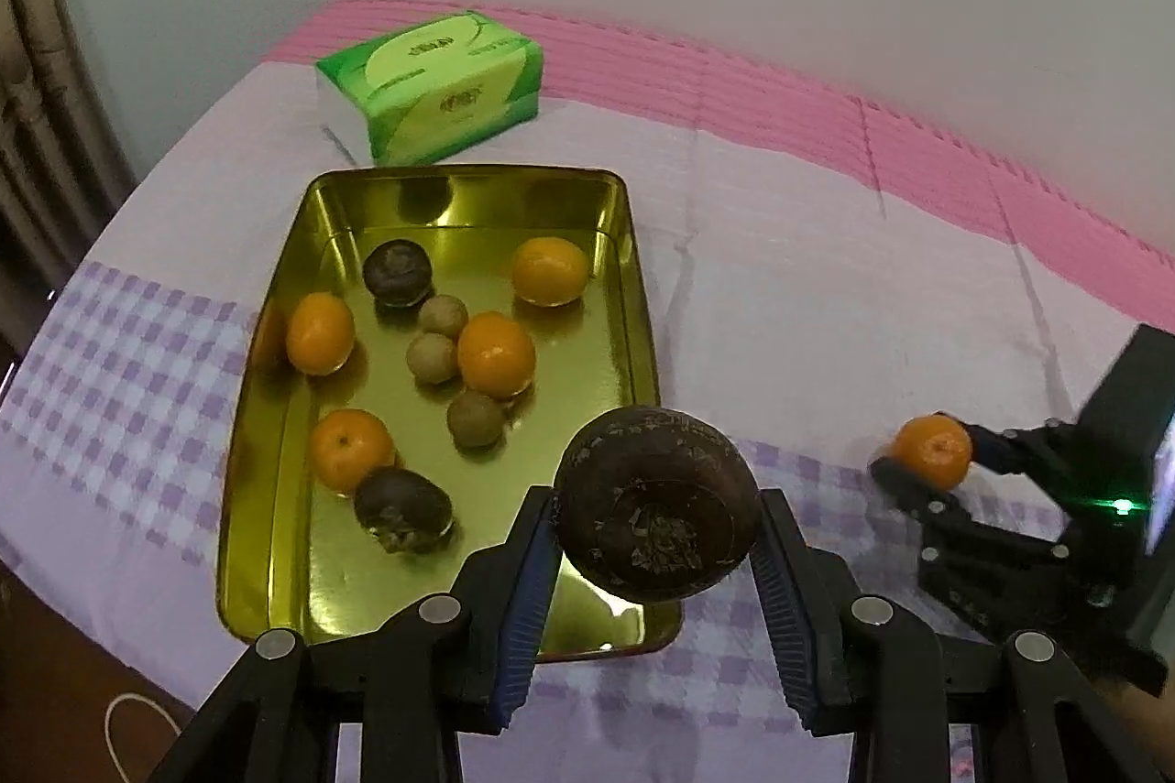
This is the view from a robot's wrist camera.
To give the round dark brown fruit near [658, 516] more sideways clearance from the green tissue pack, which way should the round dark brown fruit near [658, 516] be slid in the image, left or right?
Right
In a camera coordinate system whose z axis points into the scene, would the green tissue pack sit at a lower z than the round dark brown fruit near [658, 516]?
No
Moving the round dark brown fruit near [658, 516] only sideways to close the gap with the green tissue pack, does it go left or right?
Left
